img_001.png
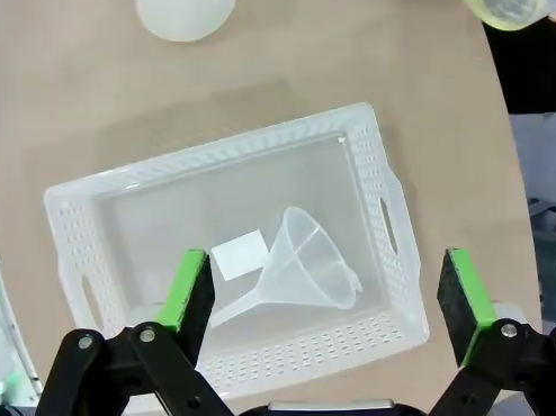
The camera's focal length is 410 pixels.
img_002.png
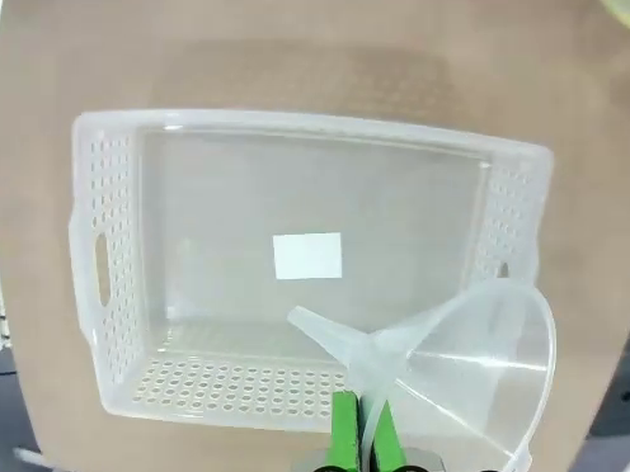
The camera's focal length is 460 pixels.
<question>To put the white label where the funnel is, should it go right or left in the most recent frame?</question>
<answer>right</answer>
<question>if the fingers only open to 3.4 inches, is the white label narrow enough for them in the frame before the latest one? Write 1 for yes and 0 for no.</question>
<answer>1</answer>
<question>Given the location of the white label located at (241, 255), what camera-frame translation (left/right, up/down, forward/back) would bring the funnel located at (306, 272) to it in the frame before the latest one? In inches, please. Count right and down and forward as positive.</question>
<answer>-2.5, -0.7, -0.2</answer>
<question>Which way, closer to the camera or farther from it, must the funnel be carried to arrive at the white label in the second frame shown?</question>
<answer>farther</answer>
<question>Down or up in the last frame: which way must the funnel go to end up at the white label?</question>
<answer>up</answer>
